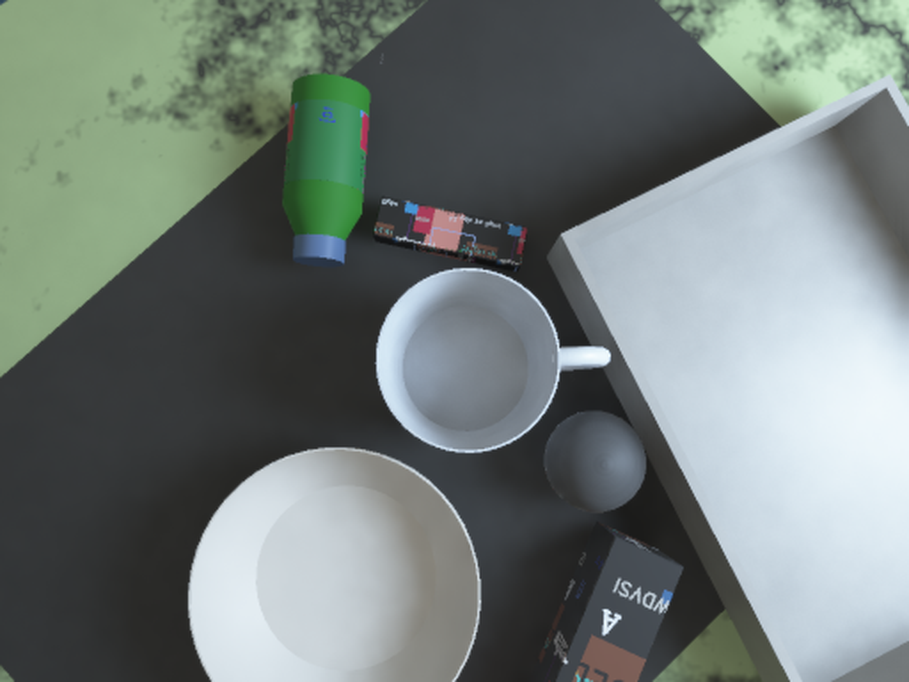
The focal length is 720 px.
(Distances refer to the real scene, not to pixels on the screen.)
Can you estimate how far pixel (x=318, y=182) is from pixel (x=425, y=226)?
68 mm
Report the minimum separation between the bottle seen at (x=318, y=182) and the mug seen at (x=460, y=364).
52 mm
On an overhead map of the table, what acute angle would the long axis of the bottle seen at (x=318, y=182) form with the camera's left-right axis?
87 degrees
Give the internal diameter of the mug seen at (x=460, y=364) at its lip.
91 mm
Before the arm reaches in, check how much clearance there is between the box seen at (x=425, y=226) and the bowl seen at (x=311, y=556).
125 mm
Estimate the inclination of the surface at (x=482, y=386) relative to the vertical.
90 degrees
